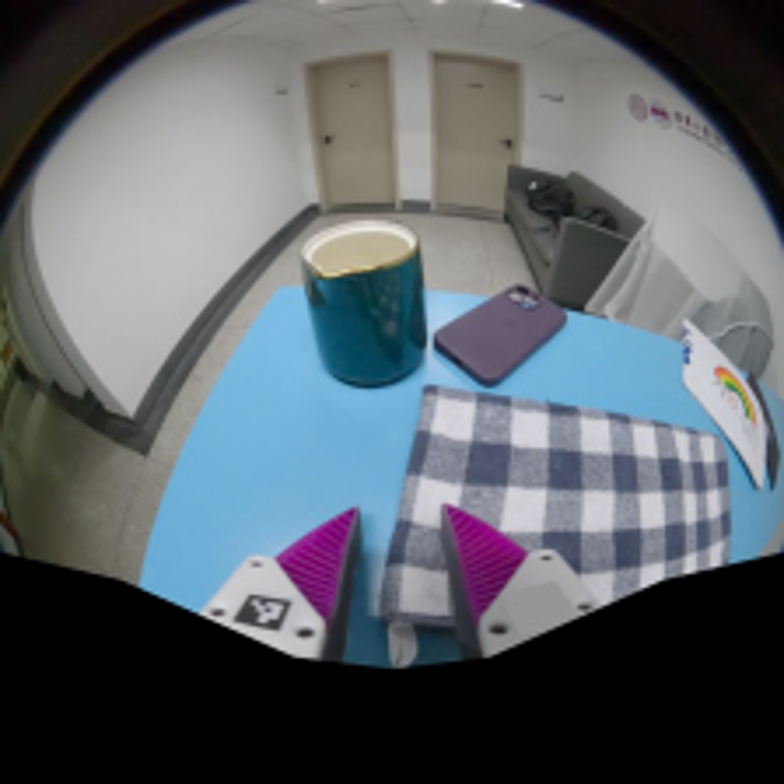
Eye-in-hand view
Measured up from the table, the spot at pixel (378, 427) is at 0 cm.
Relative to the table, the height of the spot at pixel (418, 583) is 3 cm.
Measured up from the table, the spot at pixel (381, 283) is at 10 cm.
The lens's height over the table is 21 cm.
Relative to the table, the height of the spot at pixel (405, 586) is 3 cm.
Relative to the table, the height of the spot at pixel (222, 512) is 0 cm.
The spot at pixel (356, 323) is 7 cm above the table.
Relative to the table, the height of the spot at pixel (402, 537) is 2 cm.
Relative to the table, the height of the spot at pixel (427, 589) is 3 cm.
